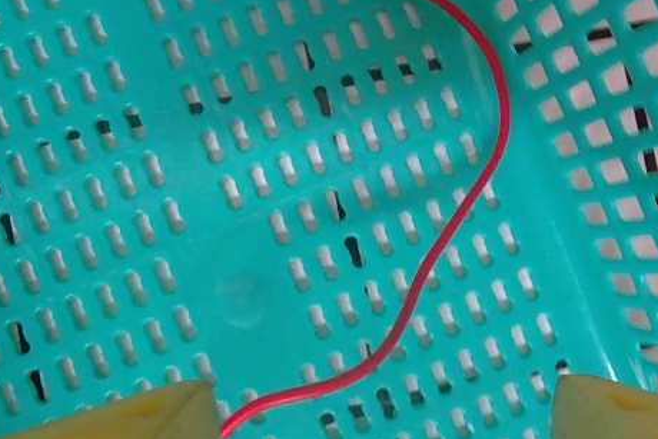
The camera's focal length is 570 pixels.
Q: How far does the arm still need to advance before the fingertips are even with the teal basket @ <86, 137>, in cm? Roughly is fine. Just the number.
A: 9
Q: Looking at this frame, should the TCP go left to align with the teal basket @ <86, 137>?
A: Yep
